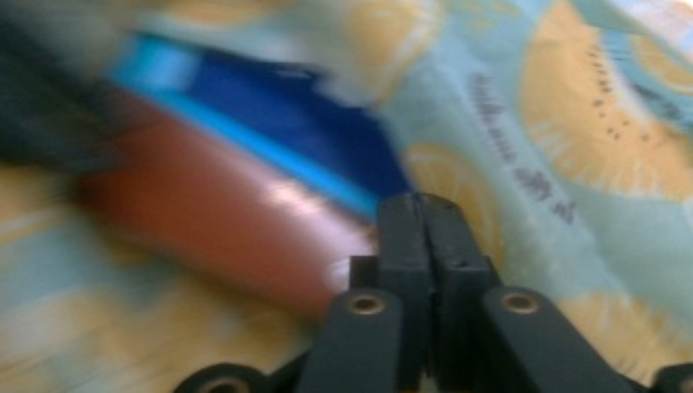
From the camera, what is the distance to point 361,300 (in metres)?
0.072

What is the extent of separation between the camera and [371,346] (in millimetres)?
60

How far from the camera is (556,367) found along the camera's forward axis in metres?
0.055

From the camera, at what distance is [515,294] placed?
0.233 feet

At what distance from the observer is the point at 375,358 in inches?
2.28

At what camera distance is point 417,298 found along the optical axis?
7.7 centimetres

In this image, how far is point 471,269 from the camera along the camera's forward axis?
0.076 meters
